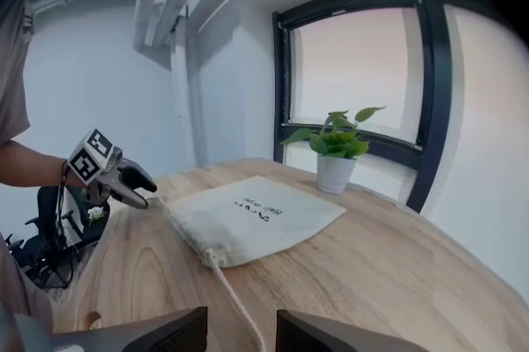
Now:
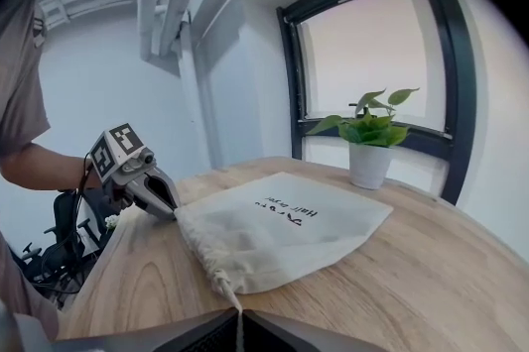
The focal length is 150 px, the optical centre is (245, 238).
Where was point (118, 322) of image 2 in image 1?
[123, 294]
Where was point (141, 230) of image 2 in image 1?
[134, 219]
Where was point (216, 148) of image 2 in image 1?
[201, 144]
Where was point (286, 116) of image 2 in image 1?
[270, 119]
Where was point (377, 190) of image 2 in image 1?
[339, 195]
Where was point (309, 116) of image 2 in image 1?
[291, 120]
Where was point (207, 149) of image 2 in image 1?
[193, 144]
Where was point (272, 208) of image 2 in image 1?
[247, 207]
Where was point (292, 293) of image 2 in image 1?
[252, 266]
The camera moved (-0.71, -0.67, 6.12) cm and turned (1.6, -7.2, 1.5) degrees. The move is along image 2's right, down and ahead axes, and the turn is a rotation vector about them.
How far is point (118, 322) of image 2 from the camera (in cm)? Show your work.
In image 1: (123, 294)
Lens distortion: too large to triangulate
Estimated depth: about 11.3 cm
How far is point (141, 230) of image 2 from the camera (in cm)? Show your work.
In image 1: (134, 219)
Lens distortion: too large to triangulate
Estimated depth: about 26.6 cm
